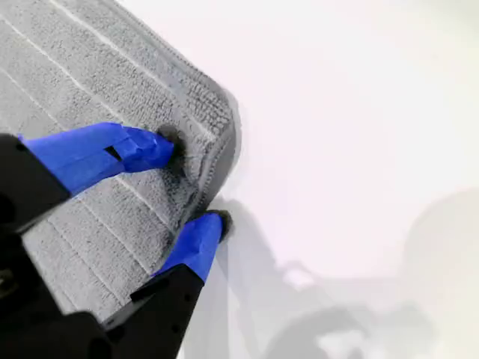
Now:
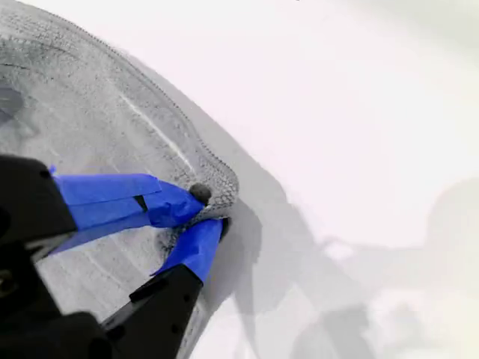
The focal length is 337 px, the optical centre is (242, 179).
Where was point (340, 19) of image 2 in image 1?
out of view
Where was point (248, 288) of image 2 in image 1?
hidden
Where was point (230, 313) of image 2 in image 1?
hidden
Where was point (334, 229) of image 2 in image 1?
[276, 220]
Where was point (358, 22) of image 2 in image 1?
out of view
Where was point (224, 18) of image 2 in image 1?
out of view
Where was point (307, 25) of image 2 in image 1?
out of view
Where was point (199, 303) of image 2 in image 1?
hidden
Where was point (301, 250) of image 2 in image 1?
[240, 243]
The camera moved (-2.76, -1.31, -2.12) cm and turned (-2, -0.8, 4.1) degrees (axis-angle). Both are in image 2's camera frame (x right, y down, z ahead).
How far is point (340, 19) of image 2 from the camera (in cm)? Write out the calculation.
Same point in image 1: out of view, so can't triangulate
Estimated depth ≈ 16.2 cm
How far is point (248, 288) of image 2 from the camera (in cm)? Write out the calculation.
Same point in image 1: hidden, so can't triangulate
Estimated depth ≈ 19.0 cm
